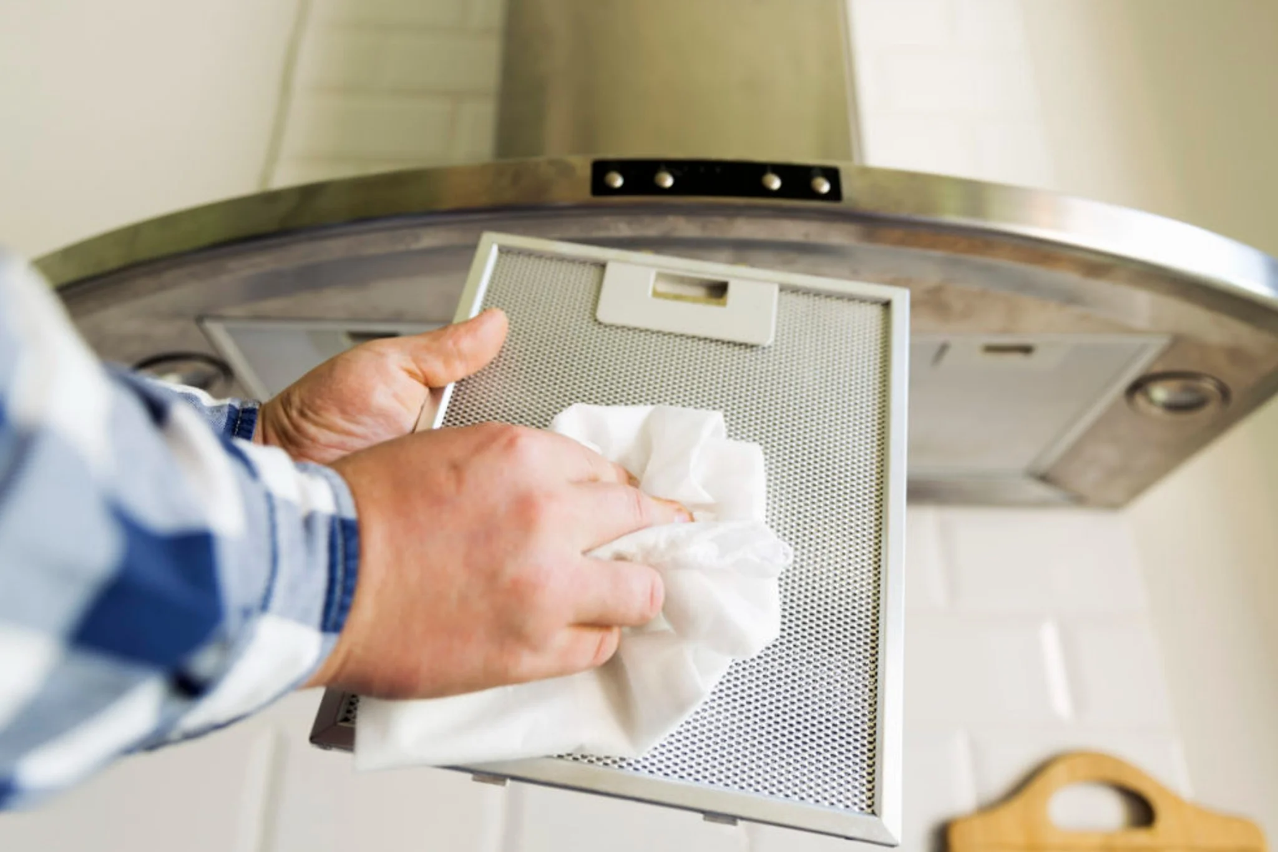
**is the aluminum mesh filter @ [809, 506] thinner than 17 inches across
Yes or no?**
yes

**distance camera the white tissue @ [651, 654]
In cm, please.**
47.2 centimeters

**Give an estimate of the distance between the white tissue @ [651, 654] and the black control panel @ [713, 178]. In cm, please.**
32.1 centimeters

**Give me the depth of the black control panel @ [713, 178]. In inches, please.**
26.2 inches

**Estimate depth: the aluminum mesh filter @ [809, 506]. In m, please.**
0.534 meters

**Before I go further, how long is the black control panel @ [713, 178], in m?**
0.154 meters

